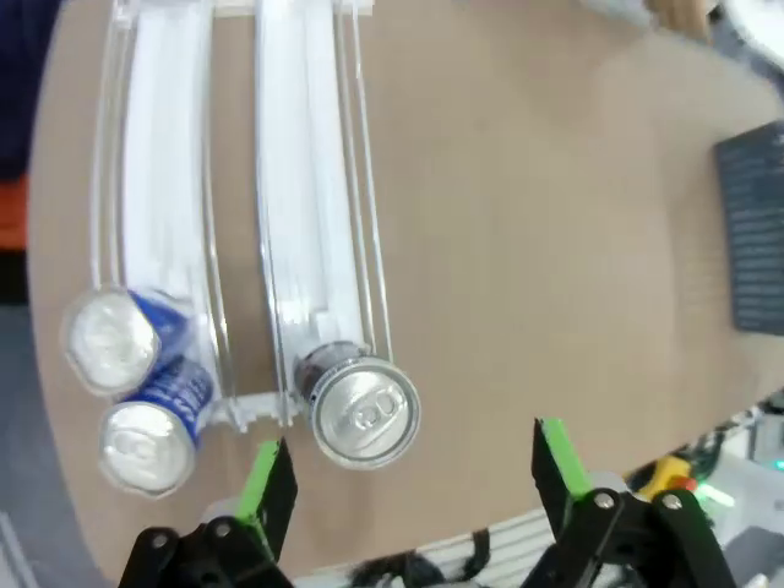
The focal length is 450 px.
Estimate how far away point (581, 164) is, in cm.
42.7
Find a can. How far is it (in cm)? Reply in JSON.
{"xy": [363, 401], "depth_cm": 21.1}
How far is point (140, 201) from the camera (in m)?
0.307
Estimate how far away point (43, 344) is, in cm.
28.6
